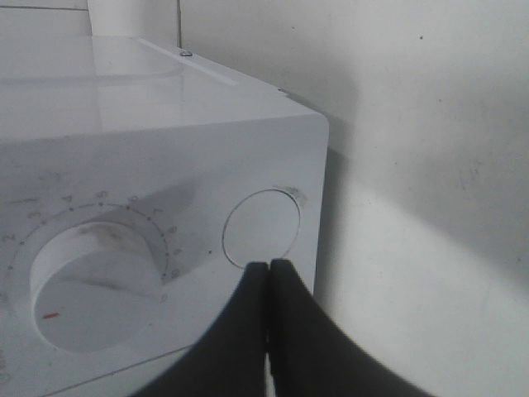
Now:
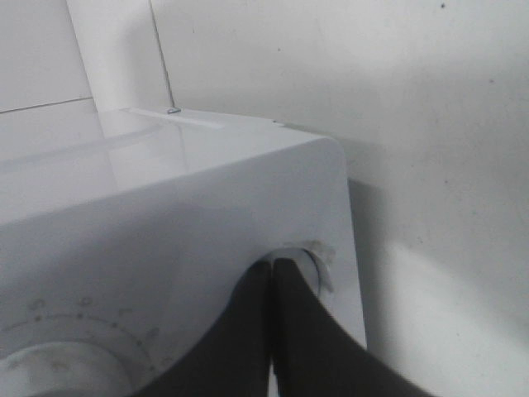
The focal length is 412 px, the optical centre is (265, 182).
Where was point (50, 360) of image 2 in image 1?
[108, 232]
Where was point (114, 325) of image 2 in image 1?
[148, 219]
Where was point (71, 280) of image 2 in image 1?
[127, 182]
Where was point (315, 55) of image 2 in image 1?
[322, 42]
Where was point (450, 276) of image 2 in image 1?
[384, 229]
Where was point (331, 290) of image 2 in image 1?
[299, 227]
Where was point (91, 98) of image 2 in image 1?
[86, 10]
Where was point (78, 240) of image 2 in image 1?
[136, 155]
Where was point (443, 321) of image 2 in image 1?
[372, 260]
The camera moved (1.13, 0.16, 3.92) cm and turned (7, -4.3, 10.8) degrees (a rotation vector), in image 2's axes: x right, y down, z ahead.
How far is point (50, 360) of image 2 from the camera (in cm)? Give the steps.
Same point in image 1: (108, 232)
Lens distortion: small
Corrected for the turn = (108, 232) rotated by (-7, 4.3, -10.8) degrees = (155, 308)
Disparity in x = 155 − 50 = 105 px
Pixels from centre = 155 − 265 = -110 px
Depth = (focal length × move right − pixels from centre × move ahead) / disparity = (412 × 1.13 − (-110) × 3.92) / 105 = (465.56 − (-431.2)) / 105 = 896.76 / 105 = 8.5 cm
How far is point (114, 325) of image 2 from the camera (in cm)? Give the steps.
Same point in image 1: (148, 219)
Lens distortion: small
Corrected for the turn = (148, 219) rotated by (-7, 4.3, -10.8) degrees = (192, 288)
Disparity in x = 192 − 114 = 78 px
Pixels from centre = 192 − 265 = -73 px
Depth = (focal length × move right − pixels from centre × move ahead) / disparity = (412 × 1.13 − (-73) × 3.92) / 78 = (465.56 − (-286.16)) / 78 = 751.72 / 78 = 9.6 cm
